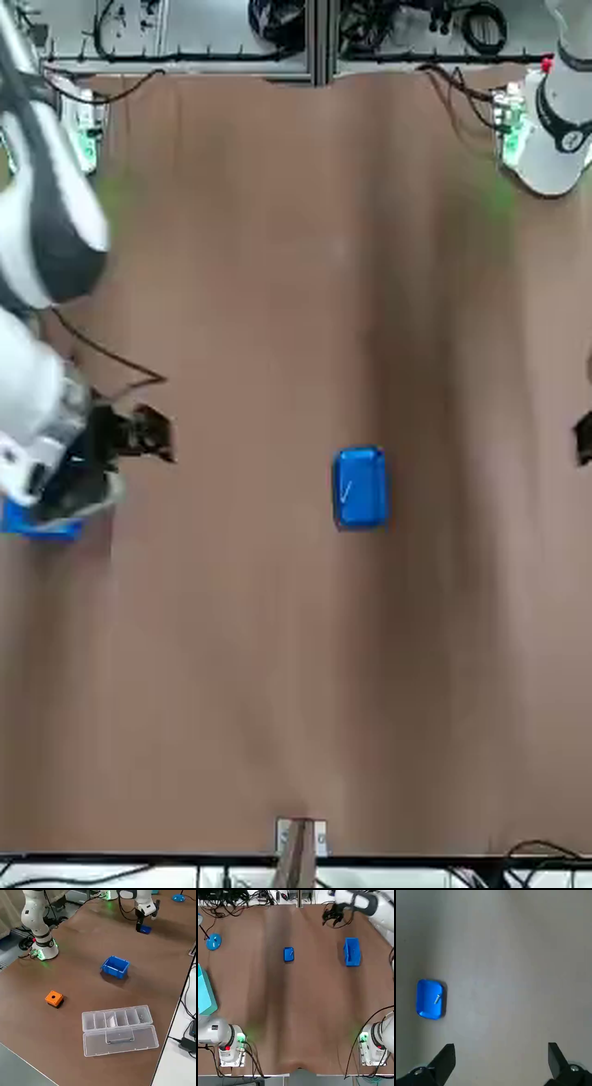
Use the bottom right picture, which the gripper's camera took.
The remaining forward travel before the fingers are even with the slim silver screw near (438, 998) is 0.278 meters.
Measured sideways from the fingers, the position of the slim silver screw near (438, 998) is 0.194 meters left.
